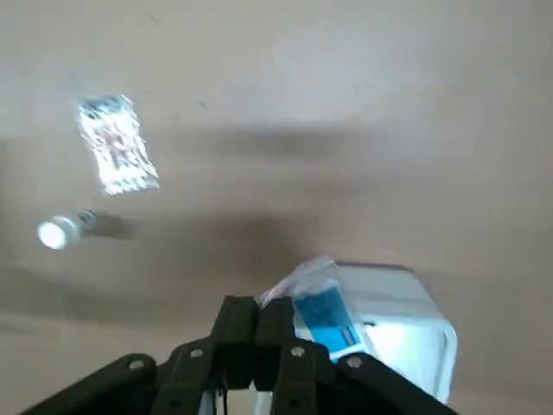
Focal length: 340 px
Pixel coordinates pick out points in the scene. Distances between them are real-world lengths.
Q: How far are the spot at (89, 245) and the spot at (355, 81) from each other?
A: 38.5 cm
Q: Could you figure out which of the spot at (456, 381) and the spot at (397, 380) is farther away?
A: The spot at (456, 381)
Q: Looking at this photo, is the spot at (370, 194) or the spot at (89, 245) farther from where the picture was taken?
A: The spot at (89, 245)
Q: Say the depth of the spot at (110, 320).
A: 46.1 cm
